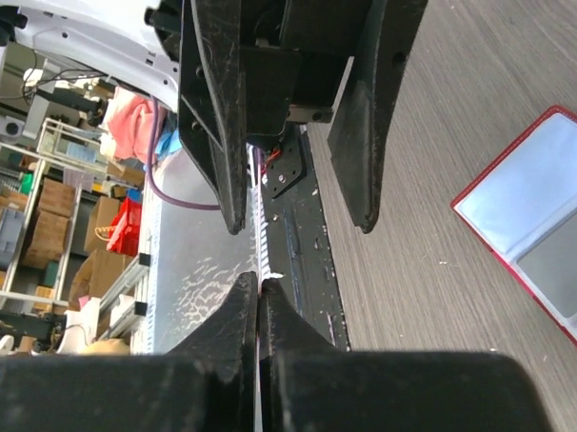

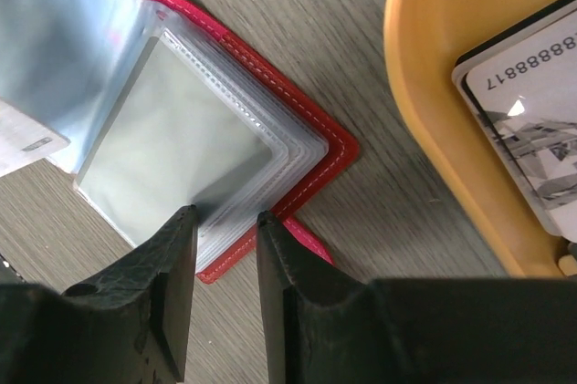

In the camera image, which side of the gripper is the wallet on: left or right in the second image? left
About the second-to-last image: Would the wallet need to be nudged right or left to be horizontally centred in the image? left
